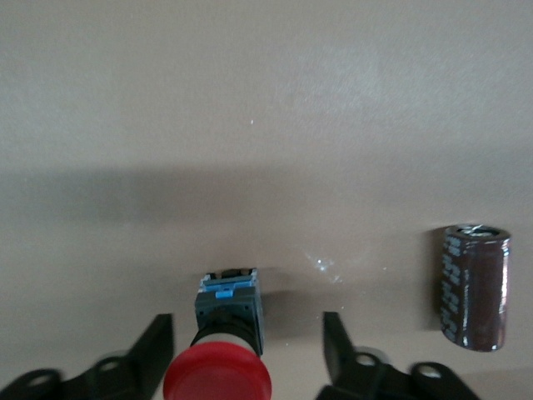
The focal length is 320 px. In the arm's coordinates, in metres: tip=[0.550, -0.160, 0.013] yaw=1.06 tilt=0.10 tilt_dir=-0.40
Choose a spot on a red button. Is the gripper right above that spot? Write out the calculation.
Red button: at (213, 370)
Going straight down, the gripper lands at: (250, 305)
Gap right in the image ≈ -0.008 m
Gap up in the image ≈ 0.018 m, after correcting for the viewing angle (in raw pixels, the point is below the landing spot)
Image right, in the arm's axes = (cos(yaw), sin(yaw)) = (cos(1.06), sin(1.06)) = (0.489, 0.872)
Image up, in the arm's axes = (-sin(yaw), cos(yaw)) = (-0.872, 0.489)
Move = gap right × image right + gap up × image up = -0.008 × (0.489, 0.872) + 0.018 × (-0.872, 0.489) = (-0.020, 0.002) m
New position = tip + move = (0.550, -0.160) + (-0.020, 0.002) = (0.530, -0.158) m
Length of the move = √((-0.020)² + 0.002²) = 0.02010 m
Lined up (within 0.02 m)? 0.02010 ≥ 0.02, so no
